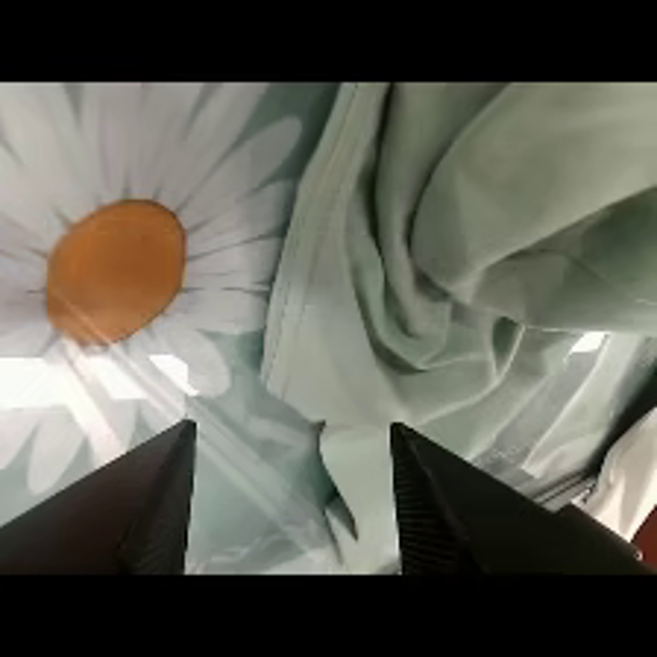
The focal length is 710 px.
how much farther is pixel (x=221, y=388) compared to pixel (x=68, y=145)
Use cm.
Answer: 7.2 cm
Who's farther from the camera here, pixel (x=371, y=294) or pixel (x=51, y=359)?
Answer: pixel (x=371, y=294)
how far away is pixel (x=236, y=259) from the camera in this shot
Use cm.
Answer: 19.4 cm
Estimate the distance between the camera and pixel (x=429, y=409). Use cm.
Answer: 29.7 cm
How far is pixel (x=136, y=303) from where the picture was taken, in cm?
Answer: 17.6 cm
